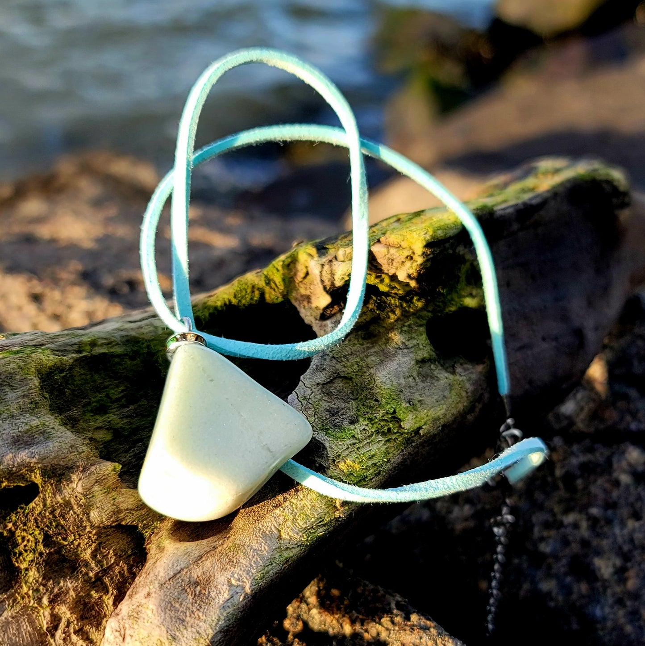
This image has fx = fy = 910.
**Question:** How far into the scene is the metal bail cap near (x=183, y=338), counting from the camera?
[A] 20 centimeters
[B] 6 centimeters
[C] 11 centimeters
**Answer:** [A]

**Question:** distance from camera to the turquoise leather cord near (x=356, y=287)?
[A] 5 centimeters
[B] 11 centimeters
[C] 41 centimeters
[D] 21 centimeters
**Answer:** [D]

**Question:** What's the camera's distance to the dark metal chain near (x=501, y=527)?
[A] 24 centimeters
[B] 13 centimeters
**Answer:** [A]

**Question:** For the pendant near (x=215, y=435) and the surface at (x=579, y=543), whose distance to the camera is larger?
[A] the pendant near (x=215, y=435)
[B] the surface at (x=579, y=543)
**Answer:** [B]

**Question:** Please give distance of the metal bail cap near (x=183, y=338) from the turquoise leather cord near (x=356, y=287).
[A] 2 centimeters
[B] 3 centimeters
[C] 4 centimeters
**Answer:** [C]

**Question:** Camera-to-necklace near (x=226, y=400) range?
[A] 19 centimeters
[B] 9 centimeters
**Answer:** [A]

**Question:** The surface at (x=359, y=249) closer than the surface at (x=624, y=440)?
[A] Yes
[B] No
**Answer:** [A]

